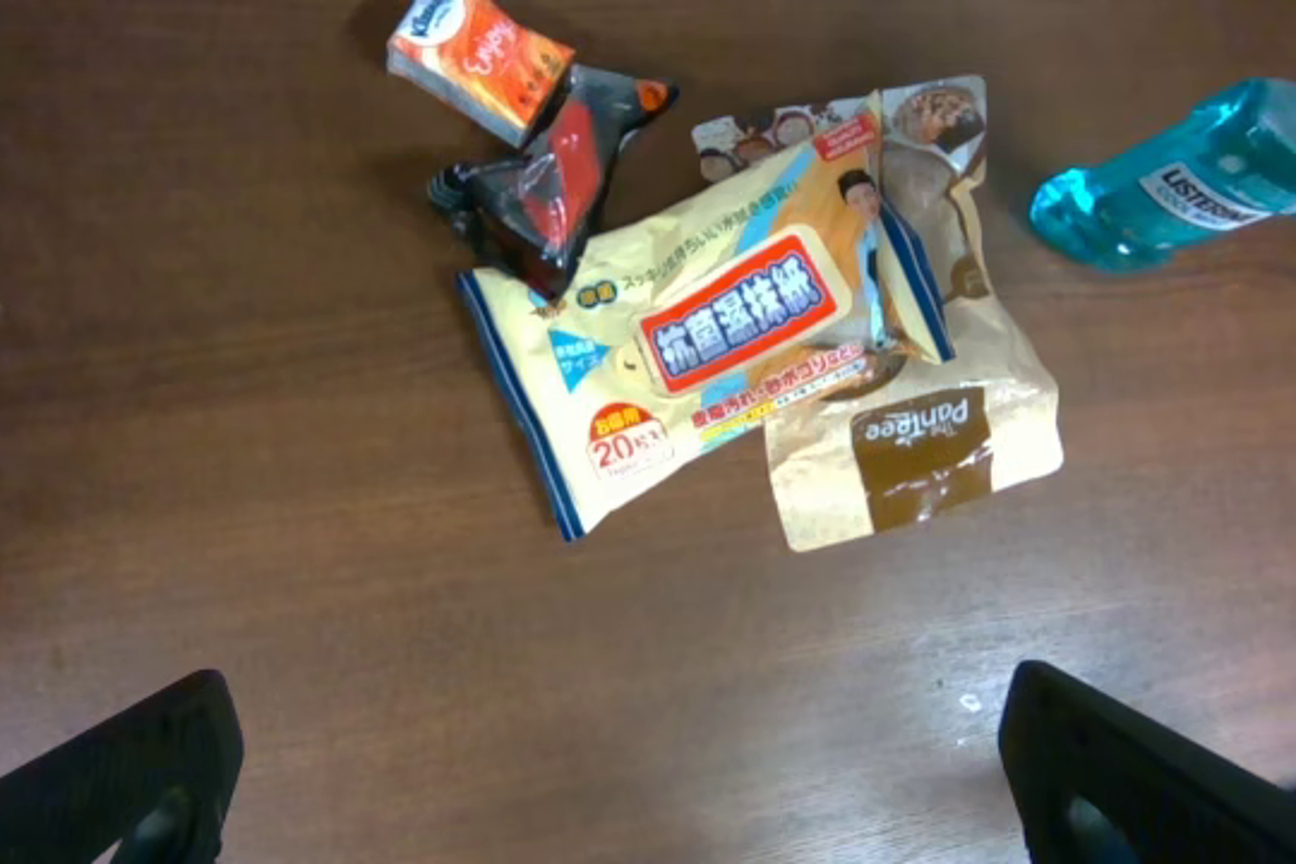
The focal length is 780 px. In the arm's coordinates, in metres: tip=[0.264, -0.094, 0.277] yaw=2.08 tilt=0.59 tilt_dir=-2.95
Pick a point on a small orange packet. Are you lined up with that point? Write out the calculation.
Small orange packet: at (471, 58)
Going straight down, the gripper lands at: (500, 560)
Error right in the picture ≈ -0.021 m
Error up in the picture ≈ 0.231 m
Picture right, in the arm's axes = (cos(yaw), sin(yaw)) = (cos(2.08), sin(2.08)) = (-0.487, 0.873)
Picture up, in the arm's axes = (-sin(yaw), cos(yaw)) = (-0.873, -0.487)
Move = error right × picture right + error up × picture up = -0.021 × (-0.487, 0.873) + 0.231 × (-0.873, -0.487) = (-0.191, -0.131) m
Goal = tip + move = (0.264, -0.094) + (-0.191, -0.131) = (0.073, -0.225) m
Length of the move = √((-0.191)² + (-0.131)²) = 0.232 m
Lined up (within 0.02 m)? 0.232 ≥ 0.02, so no
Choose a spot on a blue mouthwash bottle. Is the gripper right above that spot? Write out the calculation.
Blue mouthwash bottle: at (1273, 152)
Going straight down, the gripper lands at: (500, 560)
Error right in the picture ≈ 0.316 m
Error up in the picture ≈ 0.179 m
Picture right, in the arm's axes = (cos(yaw), sin(yaw)) = (cos(2.08), sin(2.08)) = (-0.487, 0.873)
Picture up, in the arm's axes = (-sin(yaw), cos(yaw)) = (-0.873, -0.487)
Move = error right × picture right + error up × picture up = 0.316 × (-0.487, 0.873) + 0.179 × (-0.873, -0.487) = (-0.310, 0.189) m
Goal = tip + move = (0.264, -0.094) + (-0.310, 0.189) = (-0.046, 0.095) m
Length of the move = √((-0.310)² + 0.189²) = 0.363 m
Lined up (within 0.02 m)? 0.363 ≥ 0.02, so no
